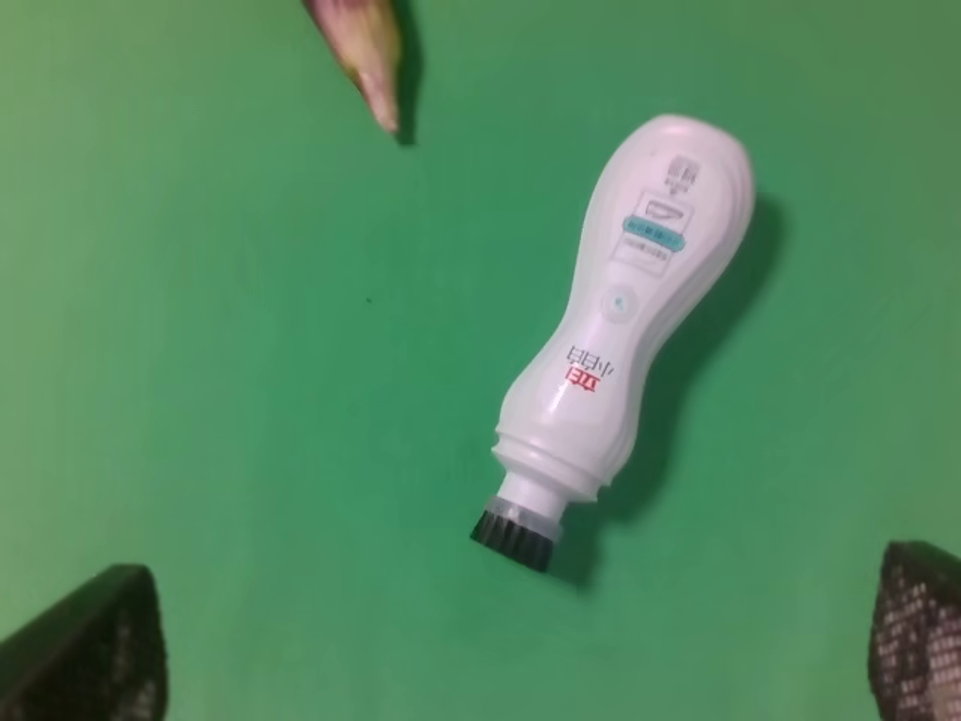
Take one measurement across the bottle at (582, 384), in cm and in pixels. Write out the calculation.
True span ~ 14.5 cm
Endpoints: (499, 552), (711, 127)
Span in pixels = sqrt((711 - 499)**2 + (552 - 127)**2) = 475 px
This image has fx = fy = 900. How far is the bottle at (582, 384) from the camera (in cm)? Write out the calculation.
Distance from the camera = focal length * true span / span in pixels = 900 * 14.5 / 475 = 27.5 cm
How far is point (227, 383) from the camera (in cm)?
32.5
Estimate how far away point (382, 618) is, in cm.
30.7
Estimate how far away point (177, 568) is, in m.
0.317
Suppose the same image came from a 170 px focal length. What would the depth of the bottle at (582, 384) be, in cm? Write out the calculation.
Distance from the camera = focal length * true span / span in pixels = 170 * 14.5 / 475 = 5.2 cm
